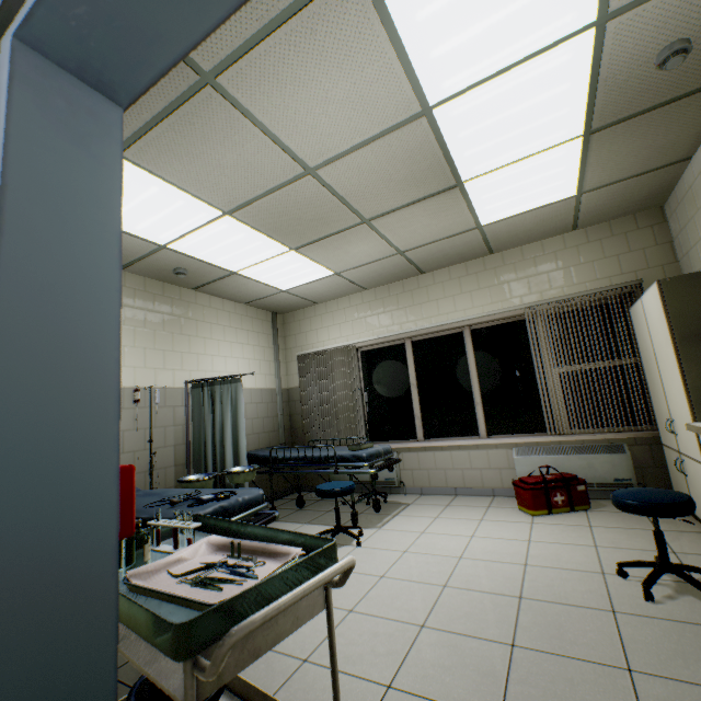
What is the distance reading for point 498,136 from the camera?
273 cm

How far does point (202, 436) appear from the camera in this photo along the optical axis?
4.36 metres

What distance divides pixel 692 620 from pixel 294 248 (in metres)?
4.36

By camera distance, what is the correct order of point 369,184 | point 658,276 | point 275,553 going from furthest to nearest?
point 658,276
point 369,184
point 275,553

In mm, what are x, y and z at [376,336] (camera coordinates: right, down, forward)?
(417, -222, 5672)

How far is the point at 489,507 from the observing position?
423 centimetres

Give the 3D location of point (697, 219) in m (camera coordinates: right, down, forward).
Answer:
(3.35, -1.27, 3.39)

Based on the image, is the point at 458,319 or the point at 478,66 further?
the point at 458,319

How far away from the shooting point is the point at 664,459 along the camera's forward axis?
12.7 ft

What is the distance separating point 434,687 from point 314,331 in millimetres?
5277

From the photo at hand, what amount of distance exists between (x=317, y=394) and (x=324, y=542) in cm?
501

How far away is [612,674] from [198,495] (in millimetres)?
2536

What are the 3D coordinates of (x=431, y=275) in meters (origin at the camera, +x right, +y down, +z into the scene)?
(1.25, -1.16, 5.44)

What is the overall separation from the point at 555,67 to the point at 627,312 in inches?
128

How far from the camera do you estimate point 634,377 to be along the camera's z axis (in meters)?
4.18

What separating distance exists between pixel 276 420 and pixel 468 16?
5.65 meters

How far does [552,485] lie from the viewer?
3.81 meters

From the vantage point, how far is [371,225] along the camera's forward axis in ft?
12.7

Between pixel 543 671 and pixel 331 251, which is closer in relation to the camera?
pixel 543 671

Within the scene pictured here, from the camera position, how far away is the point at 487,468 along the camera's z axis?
4.77m

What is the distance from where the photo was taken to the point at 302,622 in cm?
101

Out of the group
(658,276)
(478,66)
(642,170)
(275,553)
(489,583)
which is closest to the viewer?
(275,553)
